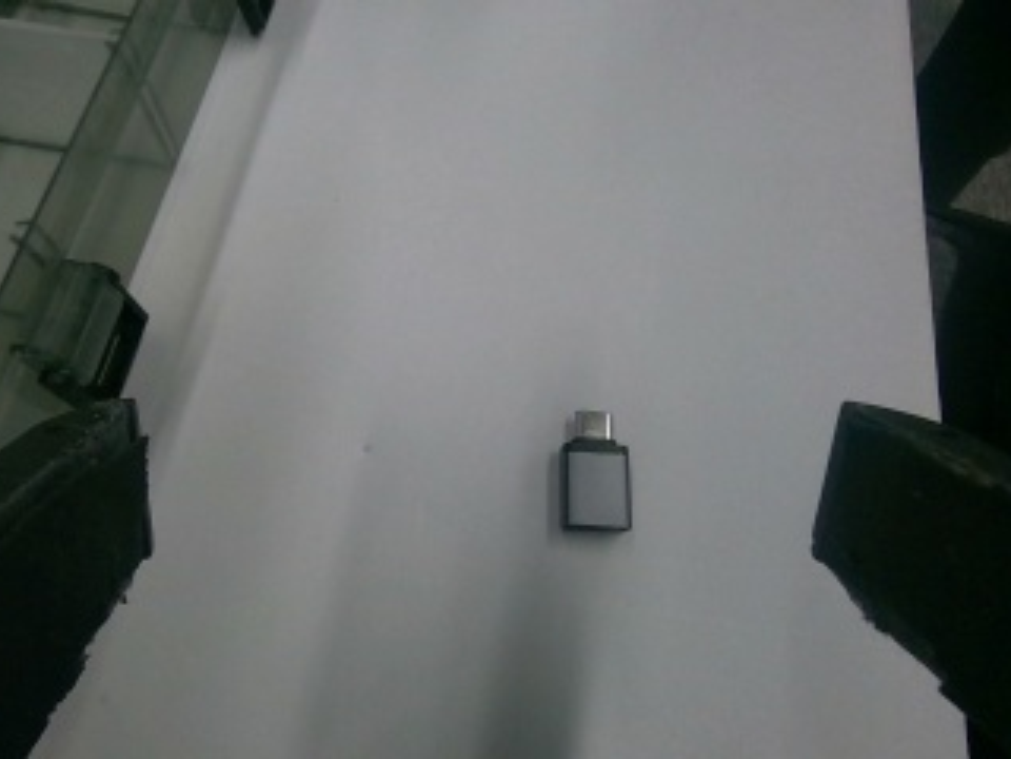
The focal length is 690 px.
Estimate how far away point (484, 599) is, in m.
0.15
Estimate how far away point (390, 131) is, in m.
0.19
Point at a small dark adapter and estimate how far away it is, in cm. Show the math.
Position in the image: (595, 510)
Endpoints: (592, 411), (598, 528)
Apparent span = sqrt((598 - 592)**2 + (528 - 411)**2) = 117 px
Actual span ~ 2.6 cm
Depth = focal length * actual span / apparent span = 690 * 2.6 / 117 = 15.3 cm
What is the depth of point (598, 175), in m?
0.18
